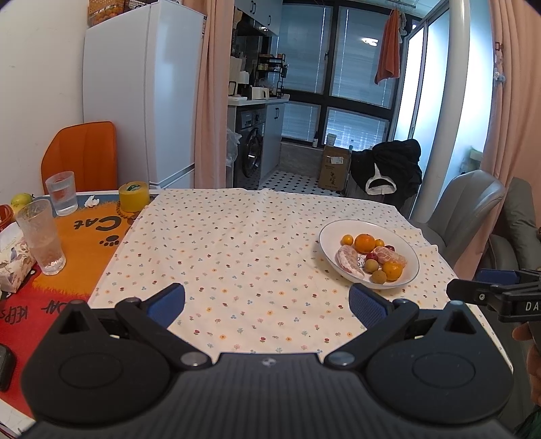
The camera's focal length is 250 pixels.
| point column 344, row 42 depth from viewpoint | 220.3 cm |
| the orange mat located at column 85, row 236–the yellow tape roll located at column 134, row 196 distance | 15.4 cm |
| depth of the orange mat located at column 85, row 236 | 44.2 cm |
